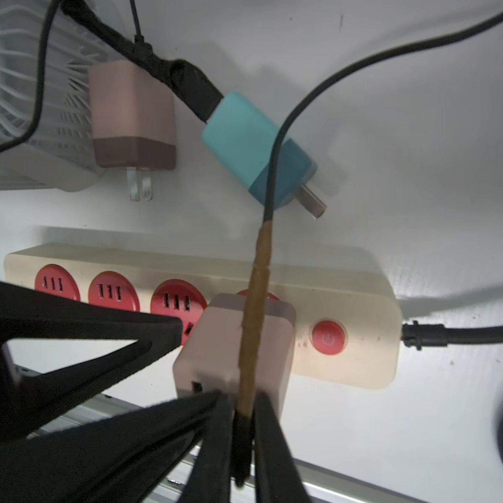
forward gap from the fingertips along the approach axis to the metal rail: 4 centimetres
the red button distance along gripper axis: 4 centimetres
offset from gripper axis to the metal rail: right by 7 centimetres, down by 12 centimetres
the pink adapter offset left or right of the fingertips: left by 1 centimetre
